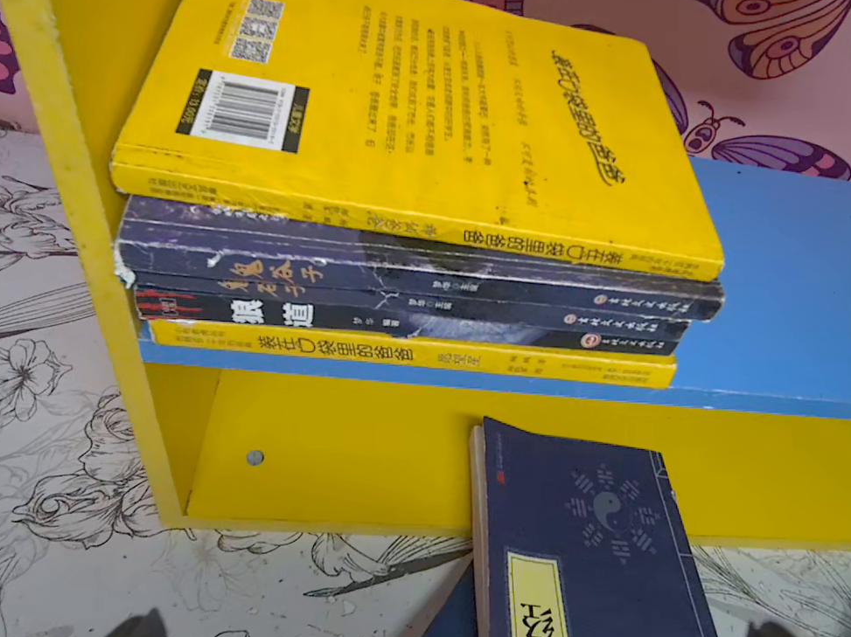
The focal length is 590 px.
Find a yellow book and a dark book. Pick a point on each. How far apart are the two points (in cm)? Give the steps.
Yellow book: at (346, 100), depth: about 21.4 cm
Dark book: at (171, 238), depth: about 17.8 cm
Difference in the image plane: about 6.9 cm
Depth difference = 21.4 - 17.8 = 3.6 cm
Straight-line distance = sqrt(difference in the image plane^2 + depth difference^2) = sqrt(6.9^2 + 3.6^2) = 7.8 cm
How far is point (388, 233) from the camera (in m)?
0.197
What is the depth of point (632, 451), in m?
0.394
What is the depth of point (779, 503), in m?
0.400
